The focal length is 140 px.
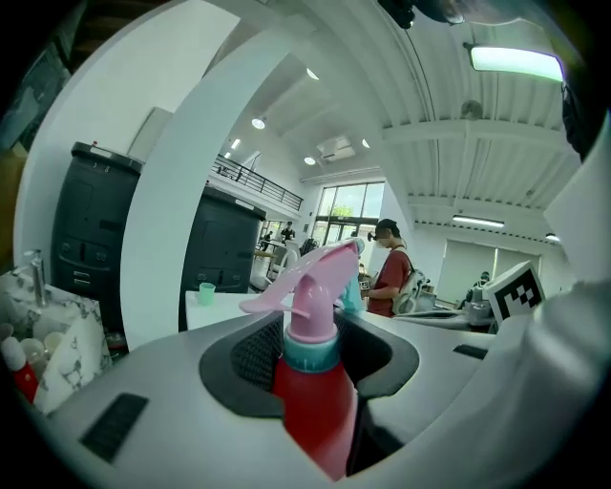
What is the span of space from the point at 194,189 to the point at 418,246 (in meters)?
5.428

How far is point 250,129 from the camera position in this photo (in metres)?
4.564

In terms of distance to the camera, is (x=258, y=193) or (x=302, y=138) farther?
(x=258, y=193)

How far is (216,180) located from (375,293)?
601.2 cm

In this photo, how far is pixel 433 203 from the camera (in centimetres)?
252.2

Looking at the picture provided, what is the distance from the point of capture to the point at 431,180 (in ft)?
6.859

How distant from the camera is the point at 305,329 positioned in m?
0.073

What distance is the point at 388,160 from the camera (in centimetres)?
184.8

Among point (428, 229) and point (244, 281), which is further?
point (428, 229)

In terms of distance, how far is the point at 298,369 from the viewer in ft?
0.228

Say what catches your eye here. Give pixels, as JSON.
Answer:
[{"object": "spray bottle", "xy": [314, 410]}]

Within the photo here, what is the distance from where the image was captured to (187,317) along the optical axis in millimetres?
421

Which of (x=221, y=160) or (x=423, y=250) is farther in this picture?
(x=221, y=160)

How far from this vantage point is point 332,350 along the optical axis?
72 millimetres

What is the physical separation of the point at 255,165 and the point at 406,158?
555.7 centimetres

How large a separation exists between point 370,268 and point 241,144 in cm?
693.4

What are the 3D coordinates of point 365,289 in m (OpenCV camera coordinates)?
(0.489, 0.392, 1.127)

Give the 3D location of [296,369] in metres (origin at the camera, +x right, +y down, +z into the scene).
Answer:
(-0.006, 0.075, 0.070)
